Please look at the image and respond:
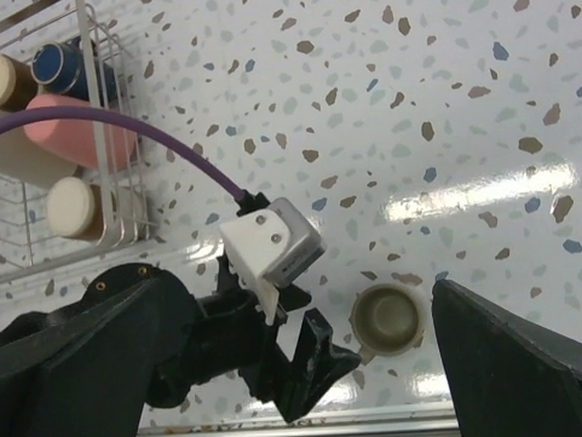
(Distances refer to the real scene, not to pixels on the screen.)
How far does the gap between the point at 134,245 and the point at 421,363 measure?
376 millimetres

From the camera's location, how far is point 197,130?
1.952 ft

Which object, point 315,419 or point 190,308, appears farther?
point 315,419

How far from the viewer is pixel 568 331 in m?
0.42

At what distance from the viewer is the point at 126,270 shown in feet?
0.81

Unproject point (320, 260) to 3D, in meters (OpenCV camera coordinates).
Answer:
(0.032, 0.046, 0.517)

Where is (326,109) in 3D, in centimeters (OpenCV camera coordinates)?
(3.9, -12.1, 53.4)

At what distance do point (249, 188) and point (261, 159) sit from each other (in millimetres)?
36

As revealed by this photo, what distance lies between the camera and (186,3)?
62.3 cm

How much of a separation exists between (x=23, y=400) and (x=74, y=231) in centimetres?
46.6

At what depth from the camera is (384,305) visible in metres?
0.47

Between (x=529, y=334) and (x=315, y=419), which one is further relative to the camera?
(x=315, y=419)

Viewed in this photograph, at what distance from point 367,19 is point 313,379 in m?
0.39

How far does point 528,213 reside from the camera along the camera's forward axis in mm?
445

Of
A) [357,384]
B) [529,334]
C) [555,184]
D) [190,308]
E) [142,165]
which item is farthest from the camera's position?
[142,165]

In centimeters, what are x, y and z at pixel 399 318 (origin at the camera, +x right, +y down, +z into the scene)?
(10.9, 10.0, 47.0)

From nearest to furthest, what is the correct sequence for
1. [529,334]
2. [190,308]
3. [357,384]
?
[529,334] < [190,308] < [357,384]

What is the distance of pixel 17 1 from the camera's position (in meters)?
0.74

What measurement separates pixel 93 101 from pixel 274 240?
370 mm

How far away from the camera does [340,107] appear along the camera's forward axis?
20.79 inches

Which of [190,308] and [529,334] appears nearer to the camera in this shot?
[529,334]

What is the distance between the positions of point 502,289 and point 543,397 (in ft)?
1.31

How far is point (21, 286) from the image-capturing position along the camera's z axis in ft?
2.23
